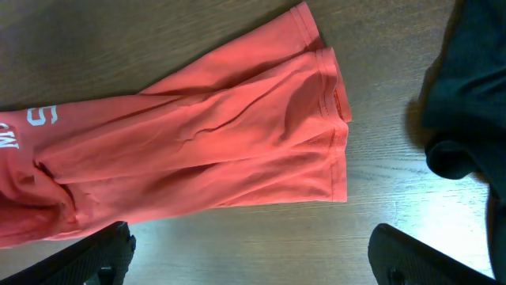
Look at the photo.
How far is the black garment at (473, 79) from where the fingertips are? Answer: 23.3 cm
